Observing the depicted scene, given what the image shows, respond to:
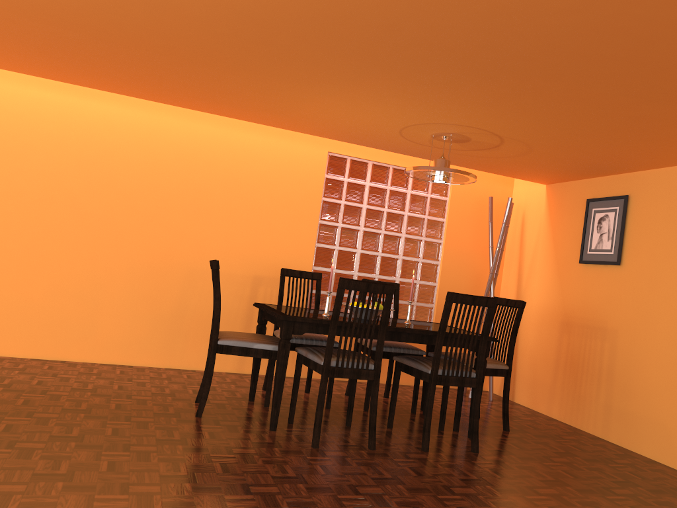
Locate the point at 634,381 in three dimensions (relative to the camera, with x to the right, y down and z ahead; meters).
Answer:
(1.79, 0.77, 3.55)

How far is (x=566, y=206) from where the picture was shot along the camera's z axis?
14.2ft

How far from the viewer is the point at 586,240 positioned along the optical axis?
13.3 ft

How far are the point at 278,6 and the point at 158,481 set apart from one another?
173cm

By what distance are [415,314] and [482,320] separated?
0.62m

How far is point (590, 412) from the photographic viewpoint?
385cm

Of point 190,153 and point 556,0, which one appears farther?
point 190,153

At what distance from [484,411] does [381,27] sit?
2.88 m

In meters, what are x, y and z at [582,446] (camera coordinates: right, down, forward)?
(1.43, 1.13, 3.44)

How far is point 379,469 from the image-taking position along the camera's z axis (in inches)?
100

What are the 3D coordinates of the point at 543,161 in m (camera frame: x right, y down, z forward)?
(1.33, -0.60, 3.80)

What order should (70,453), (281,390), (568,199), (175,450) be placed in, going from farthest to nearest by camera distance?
1. (568,199)
2. (281,390)
3. (175,450)
4. (70,453)

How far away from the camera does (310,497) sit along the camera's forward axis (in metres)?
2.13

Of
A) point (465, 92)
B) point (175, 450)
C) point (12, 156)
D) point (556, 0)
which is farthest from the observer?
point (12, 156)

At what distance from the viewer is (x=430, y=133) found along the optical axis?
3.49 metres

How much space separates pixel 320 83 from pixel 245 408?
1.79m

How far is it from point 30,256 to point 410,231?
2725 millimetres

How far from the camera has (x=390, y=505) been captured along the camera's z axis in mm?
2158

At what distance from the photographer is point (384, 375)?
15.2ft

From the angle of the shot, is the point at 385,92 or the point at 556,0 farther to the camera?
the point at 385,92

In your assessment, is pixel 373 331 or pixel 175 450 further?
pixel 373 331

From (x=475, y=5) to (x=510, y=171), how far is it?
256cm

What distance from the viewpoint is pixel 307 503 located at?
207 cm
